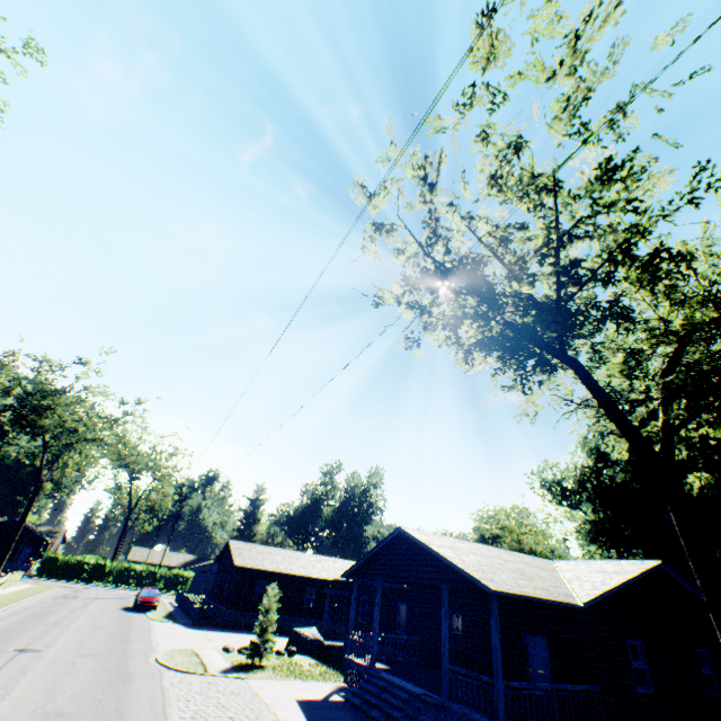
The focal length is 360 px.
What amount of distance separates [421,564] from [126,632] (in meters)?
19.5

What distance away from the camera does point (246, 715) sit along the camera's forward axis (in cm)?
1171

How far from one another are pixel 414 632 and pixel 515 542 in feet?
193

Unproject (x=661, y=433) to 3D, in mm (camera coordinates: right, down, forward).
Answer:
(8131, 1961, 9727)

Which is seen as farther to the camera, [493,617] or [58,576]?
[58,576]

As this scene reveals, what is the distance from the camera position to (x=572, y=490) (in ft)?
105

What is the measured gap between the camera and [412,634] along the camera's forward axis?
849 inches

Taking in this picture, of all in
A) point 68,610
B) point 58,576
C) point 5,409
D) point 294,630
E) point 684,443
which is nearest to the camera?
point 684,443

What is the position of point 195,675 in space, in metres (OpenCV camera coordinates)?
(-6.99, 13.34, 15.27)

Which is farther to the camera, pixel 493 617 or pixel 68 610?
pixel 68 610

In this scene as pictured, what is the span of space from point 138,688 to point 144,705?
1.89m

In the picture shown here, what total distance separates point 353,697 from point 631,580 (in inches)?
491

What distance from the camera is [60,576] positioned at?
50750 millimetres

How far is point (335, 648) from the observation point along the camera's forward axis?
26875mm

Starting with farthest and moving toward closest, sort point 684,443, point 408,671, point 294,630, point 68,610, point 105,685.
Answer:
point 68,610, point 294,630, point 408,671, point 105,685, point 684,443

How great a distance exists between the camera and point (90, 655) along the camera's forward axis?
16.2m

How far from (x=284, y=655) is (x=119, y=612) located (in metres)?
17.0

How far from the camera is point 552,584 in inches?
590

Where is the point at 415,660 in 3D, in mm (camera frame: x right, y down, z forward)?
(2996, 16461, 19766)

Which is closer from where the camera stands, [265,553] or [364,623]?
[364,623]

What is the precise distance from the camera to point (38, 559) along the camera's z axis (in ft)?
186

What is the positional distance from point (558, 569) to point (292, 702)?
1402cm

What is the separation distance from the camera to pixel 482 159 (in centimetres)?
1127
